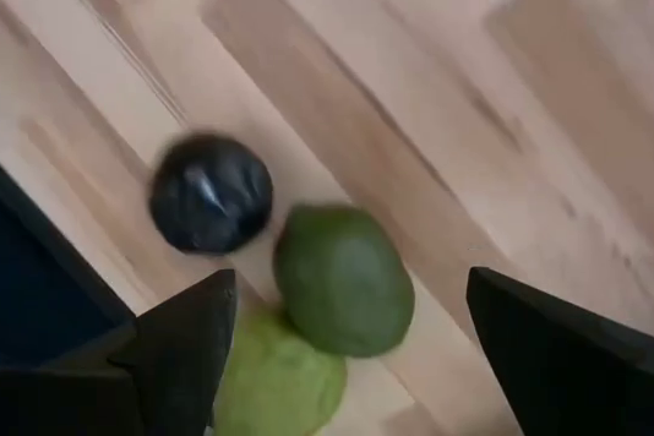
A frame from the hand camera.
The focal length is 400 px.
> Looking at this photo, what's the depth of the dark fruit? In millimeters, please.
Approximately 187 mm.
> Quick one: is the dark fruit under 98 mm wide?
Yes.
